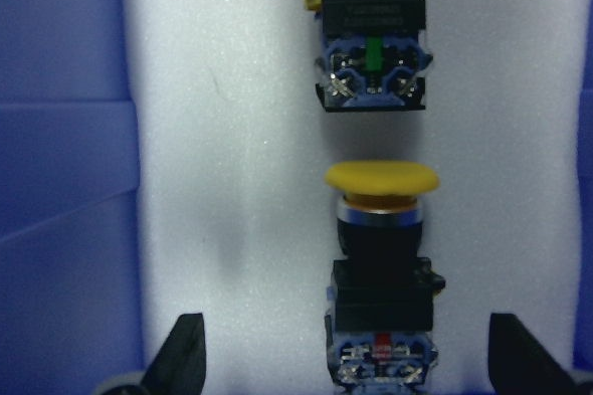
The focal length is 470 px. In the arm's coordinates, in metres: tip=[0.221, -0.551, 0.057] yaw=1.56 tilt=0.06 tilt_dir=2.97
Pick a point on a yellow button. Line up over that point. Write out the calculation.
Yellow button: pixel (363, 178)
Going straight down, the gripper lands at: (351, 322)
Gap right in the image ≈ 0.004 m
Gap up in the image ≈ 0.050 m
Image right, in the arm's axes = (cos(yaw), sin(yaw)) = (cos(1.56), sin(1.56)) = (0.011, 1.000)
Image up, in the arm's axes = (-sin(yaw), cos(yaw)) = (-1.000, 0.011)
Move = gap right * image right + gap up * image up = 0.004 * (0.011, 1.000) + 0.050 * (-1.000, 0.011) = (-0.050, 0.005) m
Goal = tip + move = (0.221, -0.551) + (-0.050, 0.005) = (0.171, -0.546) m
Distance to move = sqrt((-0.050)^2 + 0.005^2) = 0.050 m
Lined up already (within 0.02 m)? 0.050 >= 0.02, so no
